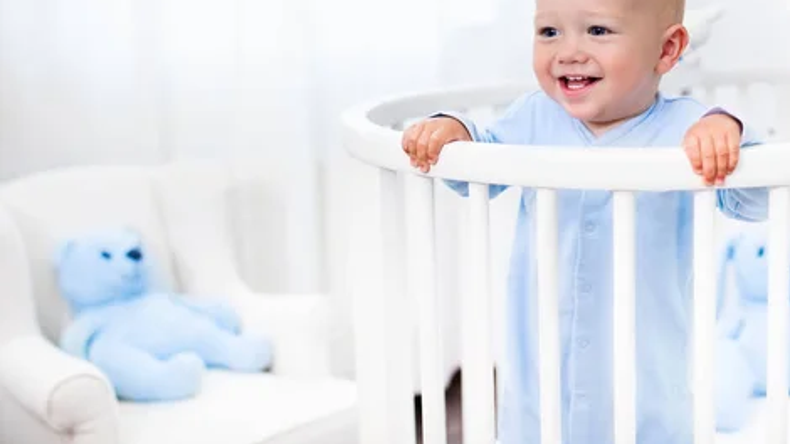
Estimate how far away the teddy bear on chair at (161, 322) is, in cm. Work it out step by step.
Opposite edges: (83, 235), (259, 371)
True size ≈ 29.4 cm
Size in the image = √((259 - 83)² + (371 - 235)²) = 222 px
Focal length ≈ 1180 px
Depth = focal length × true size / size in the image = 1180 × 29.4 / 222 = 156.3 cm
